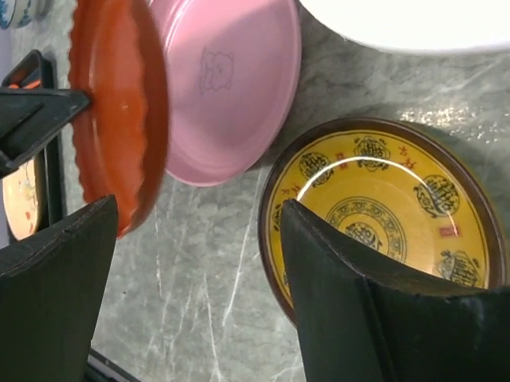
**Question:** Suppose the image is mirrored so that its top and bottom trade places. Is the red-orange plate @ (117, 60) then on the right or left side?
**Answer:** Left.

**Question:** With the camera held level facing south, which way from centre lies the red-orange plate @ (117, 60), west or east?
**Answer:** East.

